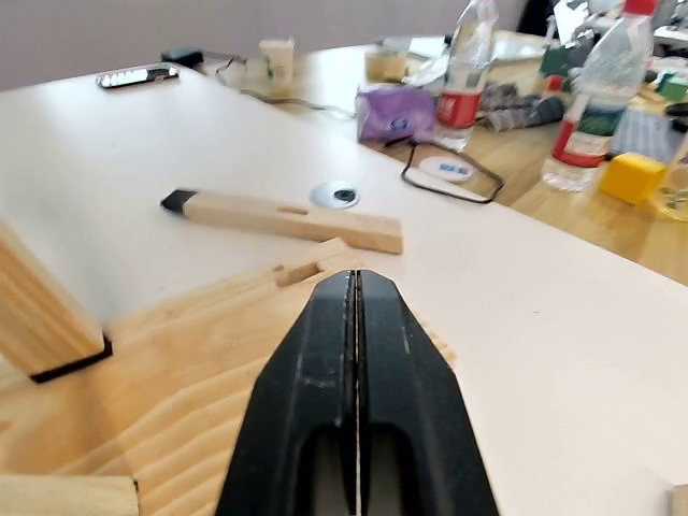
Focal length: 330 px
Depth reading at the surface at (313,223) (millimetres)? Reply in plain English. Somewhere near 315 mm.
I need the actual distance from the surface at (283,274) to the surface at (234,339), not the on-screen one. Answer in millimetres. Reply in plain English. Straight line: 63 mm.
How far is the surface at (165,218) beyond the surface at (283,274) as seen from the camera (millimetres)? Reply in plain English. The surface at (165,218) is farther by 102 mm.
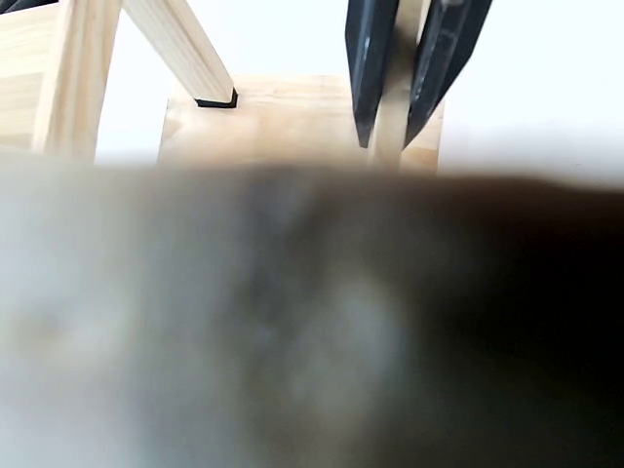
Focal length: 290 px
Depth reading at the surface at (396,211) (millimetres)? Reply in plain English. Somewhere near 65 mm.
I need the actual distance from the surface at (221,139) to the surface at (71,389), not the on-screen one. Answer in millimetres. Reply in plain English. Straight line: 208 mm.
